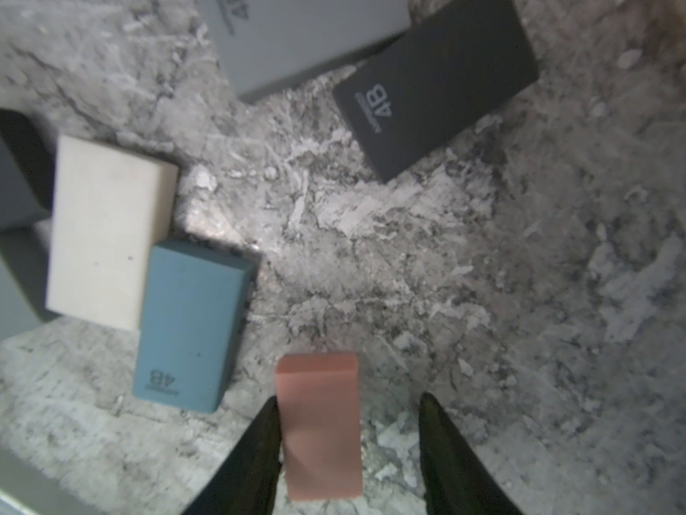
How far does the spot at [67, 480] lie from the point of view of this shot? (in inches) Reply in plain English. Seen from the camera, the spot at [67, 480] lies at a depth of 4.2 inches.
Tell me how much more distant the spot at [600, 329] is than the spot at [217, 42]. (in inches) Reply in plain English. In this image, the spot at [600, 329] is behind the spot at [217, 42] by roughly 1.0 inches.
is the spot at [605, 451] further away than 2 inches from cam Yes
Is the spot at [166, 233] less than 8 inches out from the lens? Yes
